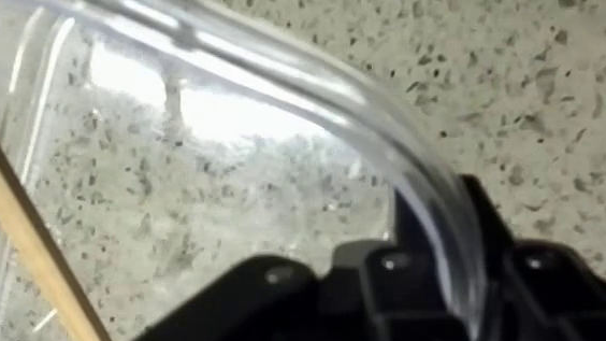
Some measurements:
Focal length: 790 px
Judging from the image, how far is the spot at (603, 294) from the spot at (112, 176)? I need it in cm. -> 19.9 centimetres.
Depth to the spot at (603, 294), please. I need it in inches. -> 4.7 inches.
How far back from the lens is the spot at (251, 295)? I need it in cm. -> 11.7 centimetres.
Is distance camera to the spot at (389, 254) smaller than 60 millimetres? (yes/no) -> No.
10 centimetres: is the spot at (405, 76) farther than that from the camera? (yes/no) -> Yes.
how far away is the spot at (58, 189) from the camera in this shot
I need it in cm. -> 28.6 centimetres.
